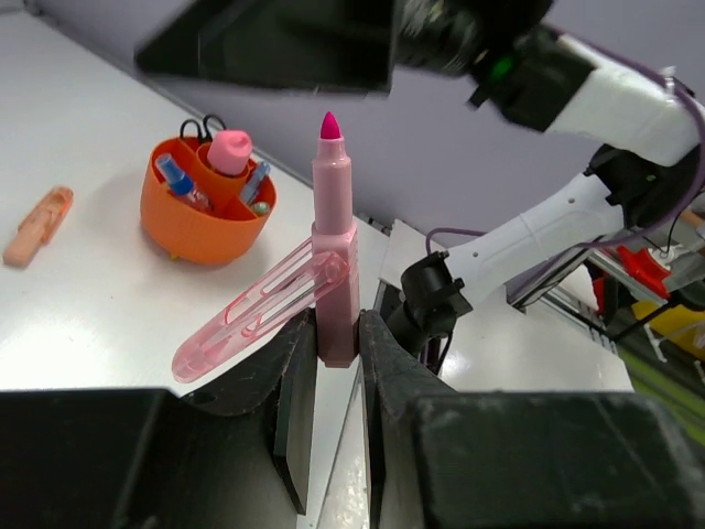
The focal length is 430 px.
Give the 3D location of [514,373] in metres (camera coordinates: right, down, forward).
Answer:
(0.266, 0.171, 0.715)

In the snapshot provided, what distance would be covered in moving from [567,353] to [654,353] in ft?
9.233

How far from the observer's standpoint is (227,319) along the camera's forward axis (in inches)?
5.56

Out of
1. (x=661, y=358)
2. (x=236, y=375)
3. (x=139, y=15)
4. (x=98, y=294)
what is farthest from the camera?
(x=661, y=358)

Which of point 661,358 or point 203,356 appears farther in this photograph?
point 661,358

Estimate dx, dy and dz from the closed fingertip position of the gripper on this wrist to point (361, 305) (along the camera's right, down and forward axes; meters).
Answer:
(0.015, 0.035, 0.483)

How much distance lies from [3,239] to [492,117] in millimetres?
669

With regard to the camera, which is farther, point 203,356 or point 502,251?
point 502,251

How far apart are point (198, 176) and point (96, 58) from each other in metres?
0.410

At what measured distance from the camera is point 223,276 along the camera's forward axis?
53.5cm

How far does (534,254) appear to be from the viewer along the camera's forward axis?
1.617 feet

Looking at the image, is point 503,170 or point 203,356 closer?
point 203,356

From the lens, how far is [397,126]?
2.405 feet

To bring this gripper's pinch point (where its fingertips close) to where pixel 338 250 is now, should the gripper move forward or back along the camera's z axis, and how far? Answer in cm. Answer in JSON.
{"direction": "back", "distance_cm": 2.9}

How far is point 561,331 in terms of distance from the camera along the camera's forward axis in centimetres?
89.6

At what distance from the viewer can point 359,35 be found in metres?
0.185

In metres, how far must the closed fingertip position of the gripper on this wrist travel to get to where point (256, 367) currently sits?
0.059

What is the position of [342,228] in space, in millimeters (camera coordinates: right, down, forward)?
(-4, -12, 122)

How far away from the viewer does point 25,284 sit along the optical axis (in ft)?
1.329

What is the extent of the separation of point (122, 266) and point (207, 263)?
0.091 meters

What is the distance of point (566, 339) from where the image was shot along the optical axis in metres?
0.882

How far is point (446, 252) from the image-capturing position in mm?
535

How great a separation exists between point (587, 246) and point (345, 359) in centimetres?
45.1

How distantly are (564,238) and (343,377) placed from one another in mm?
304

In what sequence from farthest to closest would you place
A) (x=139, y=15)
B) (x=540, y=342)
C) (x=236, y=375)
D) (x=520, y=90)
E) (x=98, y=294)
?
(x=540, y=342) > (x=139, y=15) > (x=98, y=294) > (x=520, y=90) > (x=236, y=375)

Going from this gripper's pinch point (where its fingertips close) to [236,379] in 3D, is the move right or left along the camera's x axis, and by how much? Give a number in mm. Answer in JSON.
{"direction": "left", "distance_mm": 18}

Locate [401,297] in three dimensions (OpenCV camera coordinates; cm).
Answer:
(7.2, 4.2, 68.3)
